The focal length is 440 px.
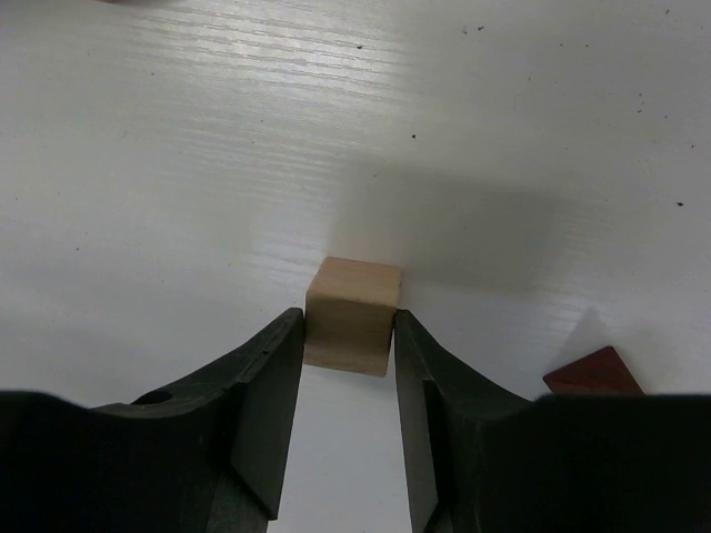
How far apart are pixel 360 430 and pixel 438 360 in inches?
4.66

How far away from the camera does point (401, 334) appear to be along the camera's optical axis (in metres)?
0.12

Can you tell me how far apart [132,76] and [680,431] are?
0.17 meters

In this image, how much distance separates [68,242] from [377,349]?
0.14 meters

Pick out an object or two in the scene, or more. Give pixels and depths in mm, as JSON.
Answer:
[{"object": "light tan cube", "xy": [352, 314], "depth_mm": 143}, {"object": "dark maroon block", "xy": [592, 372], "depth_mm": 163}]

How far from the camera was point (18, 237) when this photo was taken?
0.598 ft

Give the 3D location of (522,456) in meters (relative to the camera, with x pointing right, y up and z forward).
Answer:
(0.014, -0.017, 0.038)

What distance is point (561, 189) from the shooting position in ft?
0.48

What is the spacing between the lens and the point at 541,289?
161 mm

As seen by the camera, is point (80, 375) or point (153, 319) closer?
point (153, 319)

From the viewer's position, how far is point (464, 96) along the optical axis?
138 millimetres

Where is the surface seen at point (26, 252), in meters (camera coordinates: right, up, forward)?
(-0.146, 0.005, 0.185)

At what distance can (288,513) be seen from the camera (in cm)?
23.1

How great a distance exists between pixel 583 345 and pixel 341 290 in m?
0.10

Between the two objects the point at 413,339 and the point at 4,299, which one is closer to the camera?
the point at 413,339

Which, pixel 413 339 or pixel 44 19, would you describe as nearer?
pixel 413 339

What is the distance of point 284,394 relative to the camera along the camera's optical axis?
11.5 cm

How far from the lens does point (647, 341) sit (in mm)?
163
